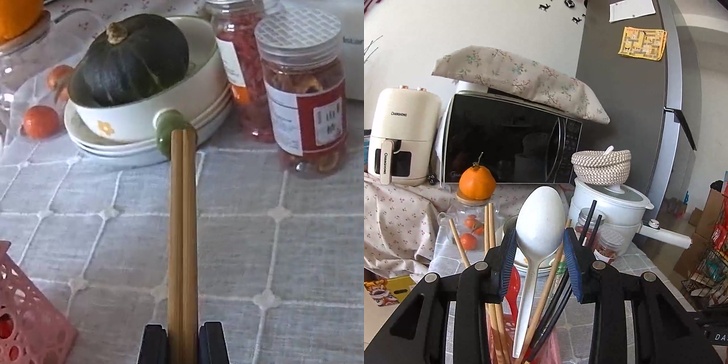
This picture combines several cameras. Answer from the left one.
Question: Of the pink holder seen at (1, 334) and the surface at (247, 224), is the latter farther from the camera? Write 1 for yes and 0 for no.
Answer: 1

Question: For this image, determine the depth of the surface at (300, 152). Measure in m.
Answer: Estimated at 0.297 metres.

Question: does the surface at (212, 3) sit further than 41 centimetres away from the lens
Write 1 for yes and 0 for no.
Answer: 0

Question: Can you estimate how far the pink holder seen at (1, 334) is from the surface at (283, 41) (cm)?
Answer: roughly 24.5 centimetres

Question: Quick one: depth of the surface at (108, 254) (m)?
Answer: The depth is 0.317 metres.

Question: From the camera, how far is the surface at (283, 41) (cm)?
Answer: Somewhere near 24.4 centimetres.

